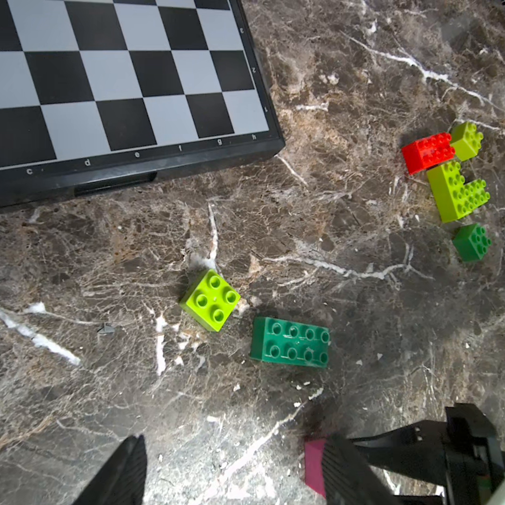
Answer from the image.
Moving from the lime square brick @ 210,301 to the pink lego brick @ 312,444, does the horizontal pixel coordinate increase? Yes.
If the two objects switched spots, which would shift left in the camera's view, the lime square brick @ 210,301 or the pink lego brick @ 312,444? The pink lego brick.
